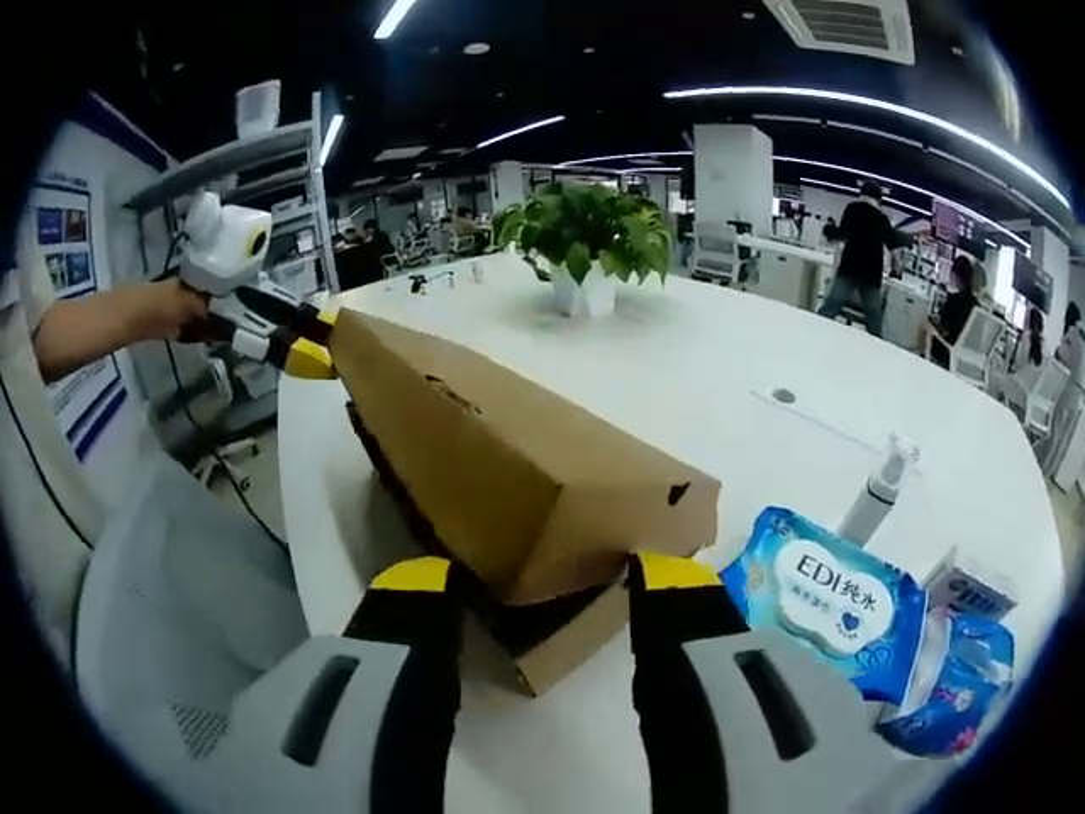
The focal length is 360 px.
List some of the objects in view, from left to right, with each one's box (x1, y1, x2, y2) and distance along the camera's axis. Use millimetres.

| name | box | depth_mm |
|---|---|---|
| white office chair | [398, 234, 431, 268] | 5668 |
| white office chair | [448, 229, 476, 256] | 5561 |
| green potted plant | [495, 183, 671, 317] | 616 |
| white office chair | [690, 222, 741, 287] | 2836 |

